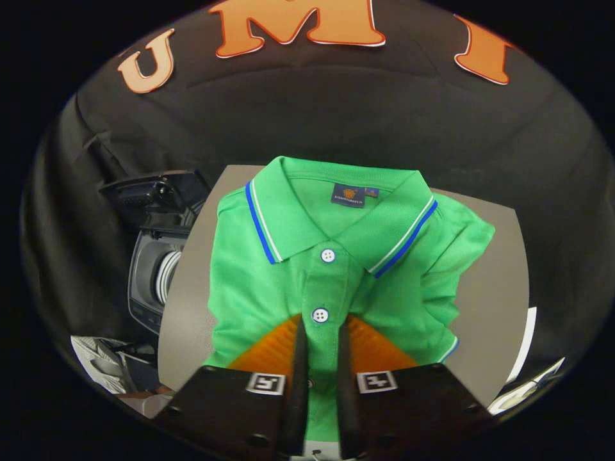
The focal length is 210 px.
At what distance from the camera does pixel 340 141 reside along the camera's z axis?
1.950ft

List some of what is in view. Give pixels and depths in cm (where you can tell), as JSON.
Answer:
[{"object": "folded green polo shirt", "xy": [266, 282]}, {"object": "grey table", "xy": [498, 282], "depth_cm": 16.6}, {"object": "small washing machine", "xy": [154, 275]}]

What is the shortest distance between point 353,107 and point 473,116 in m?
0.35

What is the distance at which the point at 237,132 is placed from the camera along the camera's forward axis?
62.4cm

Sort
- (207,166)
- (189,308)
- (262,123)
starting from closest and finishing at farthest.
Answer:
(189,308) < (262,123) < (207,166)

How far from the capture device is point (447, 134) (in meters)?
0.46

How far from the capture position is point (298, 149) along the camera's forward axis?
665mm

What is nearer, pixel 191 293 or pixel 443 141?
pixel 191 293

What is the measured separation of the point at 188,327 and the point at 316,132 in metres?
0.63

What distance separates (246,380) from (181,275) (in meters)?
0.18

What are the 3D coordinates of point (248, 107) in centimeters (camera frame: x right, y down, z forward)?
(-18.8, -42.8, 51.9)

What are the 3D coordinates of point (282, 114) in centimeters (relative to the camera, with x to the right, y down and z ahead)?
(-8.0, -39.6, 53.2)

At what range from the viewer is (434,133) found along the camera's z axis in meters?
0.47

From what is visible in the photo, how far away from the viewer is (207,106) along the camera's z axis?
516mm

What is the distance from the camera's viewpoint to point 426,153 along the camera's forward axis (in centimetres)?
55.0

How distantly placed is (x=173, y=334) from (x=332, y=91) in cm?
63.5

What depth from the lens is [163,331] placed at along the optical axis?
166 millimetres

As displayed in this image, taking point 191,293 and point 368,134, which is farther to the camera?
point 368,134
